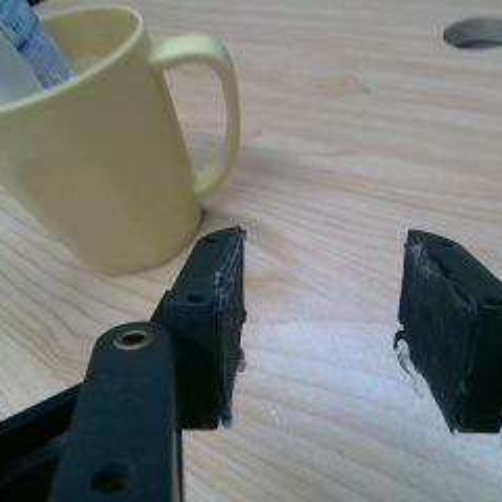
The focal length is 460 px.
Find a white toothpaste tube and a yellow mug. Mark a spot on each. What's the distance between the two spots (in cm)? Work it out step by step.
White toothpaste tube: pixel (1, 42), depth ≈ 15.2 cm
Yellow mug: pixel (82, 149), depth ≈ 16.8 cm
Difference across the image ≈ 3.9 cm
Depth difference = 16.8 − 15.2 = 1.6 cm
Distance = √(difference across the image² + depth difference²) = √(3.9² + 1.6²) = 4.2 cm
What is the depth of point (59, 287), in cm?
23.4
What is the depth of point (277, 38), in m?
0.37
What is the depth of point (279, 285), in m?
0.21
